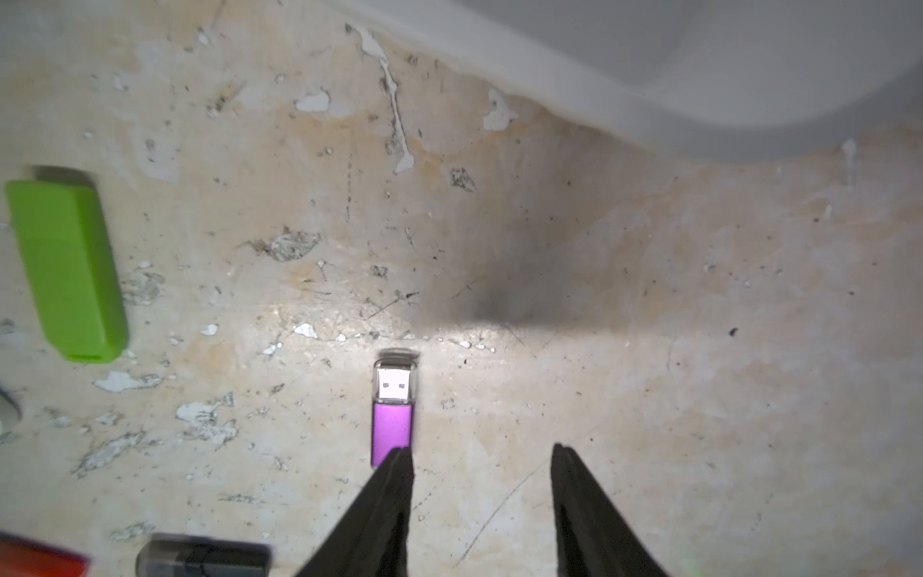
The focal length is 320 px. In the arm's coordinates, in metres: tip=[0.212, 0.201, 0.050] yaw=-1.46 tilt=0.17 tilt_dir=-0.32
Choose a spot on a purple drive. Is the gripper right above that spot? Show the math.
Purple drive: at (395, 369)
Going straight down, the gripper lands at: (464, 377)
Gap right in the image ≈ -0.027 m
Gap up in the image ≈ 0.008 m
Image right, in the arm's axes = (cos(yaw), sin(yaw)) = (cos(-1.46), sin(-1.46)) = (0.111, -0.994)
Image up, in the arm's axes = (-sin(yaw), cos(yaw)) = (0.994, 0.111)
Move = gap right × image right + gap up × image up = -0.027 × (0.111, -0.994) + 0.008 × (0.994, 0.111) = (0.005, 0.028) m
New position = tip + move = (0.212, 0.201) + (0.005, 0.028) = (0.217, 0.229) m
Length of the move = √(0.005² + 0.028²) = 0.028 m
Lined up (within 0.02 m)? 0.028 ≥ 0.02, so no
